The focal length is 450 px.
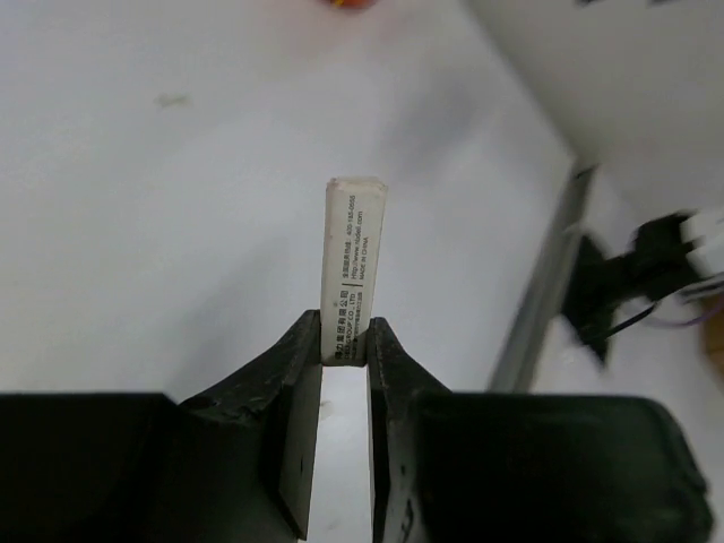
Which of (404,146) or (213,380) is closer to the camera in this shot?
(213,380)

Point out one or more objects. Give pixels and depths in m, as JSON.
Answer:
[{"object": "white eraser", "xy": [352, 265], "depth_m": 0.127}]

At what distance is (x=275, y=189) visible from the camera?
1.248 ft

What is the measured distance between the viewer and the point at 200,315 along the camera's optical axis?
1.006ft

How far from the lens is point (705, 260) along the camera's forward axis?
1.613 feet

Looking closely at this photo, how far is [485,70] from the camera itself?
2.314 feet

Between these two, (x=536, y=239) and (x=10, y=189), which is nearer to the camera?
(x=10, y=189)

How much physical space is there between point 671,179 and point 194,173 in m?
0.786

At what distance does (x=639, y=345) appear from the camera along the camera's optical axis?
27.23 inches

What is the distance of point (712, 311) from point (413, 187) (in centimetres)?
72.1

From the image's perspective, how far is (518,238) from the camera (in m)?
0.591

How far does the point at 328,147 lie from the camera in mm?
436

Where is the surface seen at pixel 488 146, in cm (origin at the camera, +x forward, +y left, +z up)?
(62.4, -17.8, 18.2)

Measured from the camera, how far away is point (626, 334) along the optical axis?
0.675 meters

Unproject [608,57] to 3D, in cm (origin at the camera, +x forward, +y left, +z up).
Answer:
(69.4, -38.8, 34.5)

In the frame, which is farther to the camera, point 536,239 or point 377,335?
point 536,239

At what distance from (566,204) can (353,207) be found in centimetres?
68.9

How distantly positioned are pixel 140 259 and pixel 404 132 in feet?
1.101
